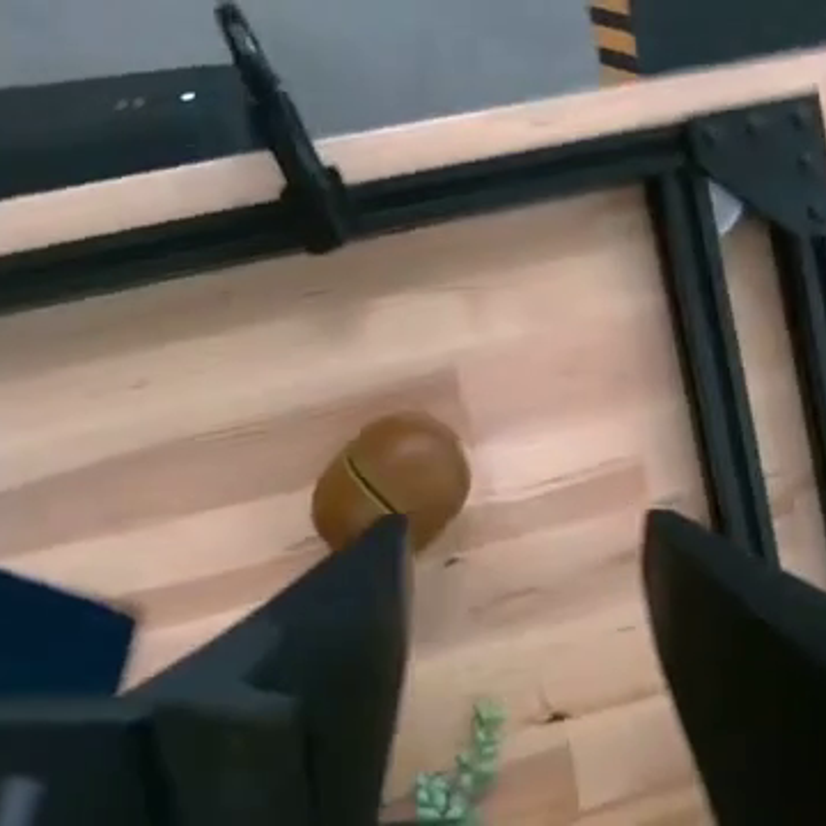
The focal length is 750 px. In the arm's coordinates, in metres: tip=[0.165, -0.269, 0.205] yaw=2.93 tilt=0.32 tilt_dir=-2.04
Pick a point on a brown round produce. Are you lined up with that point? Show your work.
Brown round produce: at (391, 480)
Spot straight below the gripper: (454, 440)
Error right in the picture ≈ -0.025 m
Error up in the picture ≈ -0.013 m
Picture right, in the arm's axes = (cos(yaw), sin(yaw)) = (cos(2.93), sin(2.93)) = (-0.978, 0.210)
Picture up, in the arm's axes = (-sin(yaw), cos(yaw)) = (-0.210, -0.978)
Move = error right · picture right + error up · picture up = -0.025 · (-0.978, 0.210) + (-0.013) · (-0.210, -0.978) = (0.027, 0.007) m
Target = tip + move = (0.165, -0.269) + (0.027, 0.007) = (0.192, -0.262) m
Distance to move = √(0.027² + 0.007²) = 0.028 m
Lined up (within 0.02 m)? 0.028 ≥ 0.02, so no
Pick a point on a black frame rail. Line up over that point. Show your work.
Black frame rail: at (726, 345)
Spot straight below the gripper: (454, 440)
Error right in the picture ≈ 0.121 m
Error up in the picture ≈ 0.039 m
Picture right, in the arm's axes = (cos(yaw), sin(yaw)) = (cos(2.93), sin(2.93)) = (-0.978, 0.210)
Picture up, in the arm's axes = (-sin(yaw), cos(yaw)) = (-0.210, -0.978)
Move = error right · picture right + error up · picture up = 0.121 · (-0.978, 0.210) + 0.039 · (-0.210, -0.978) = (-0.127, -0.013) m
Target = tip + move = (0.165, -0.269) + (-0.127, -0.013) = (0.038, -0.282) m
Distance to move = √((-0.127)² + (-0.013)²) = 0.128 m
Lined up to begin with (within 0.02 m)? 0.128 ≥ 0.02, so no
